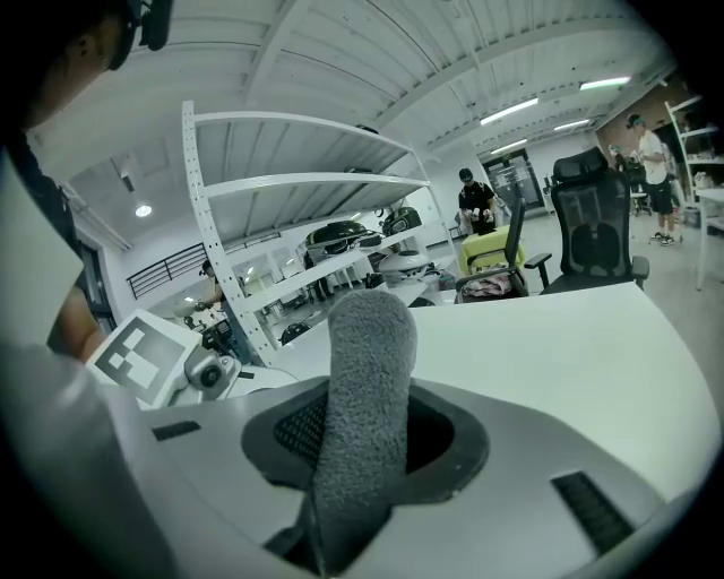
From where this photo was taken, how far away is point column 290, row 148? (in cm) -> I'd estimate 89.6 cm.
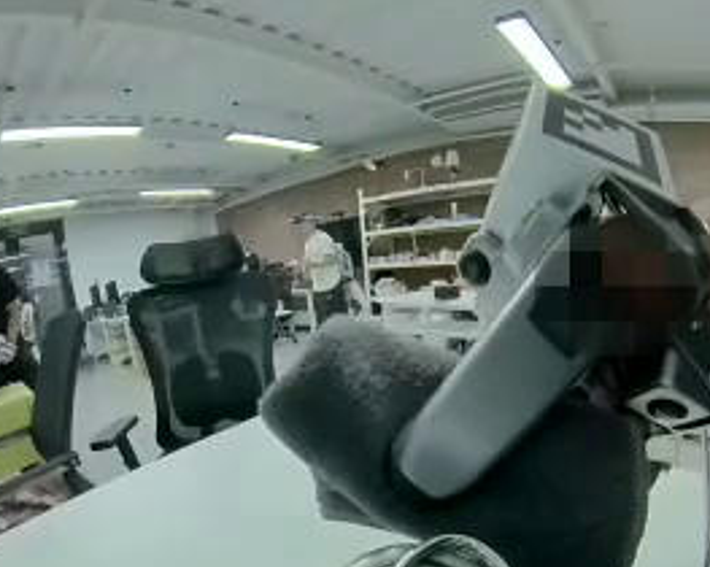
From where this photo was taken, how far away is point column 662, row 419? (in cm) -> I'd estimate 13.6 cm.
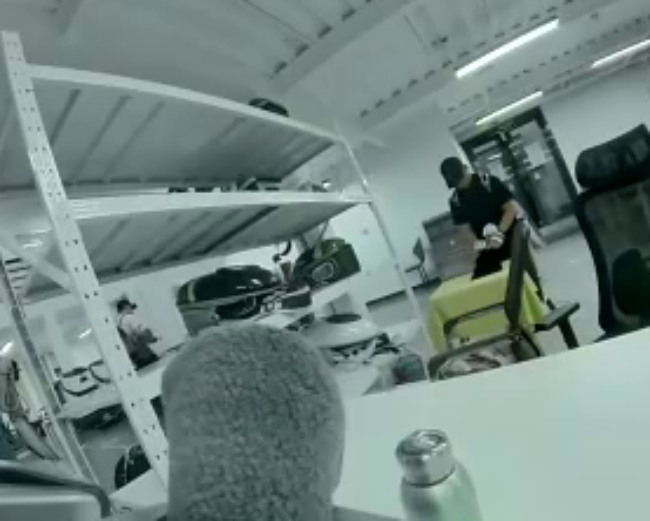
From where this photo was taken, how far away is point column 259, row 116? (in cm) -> I'd estimate 155.2 cm.
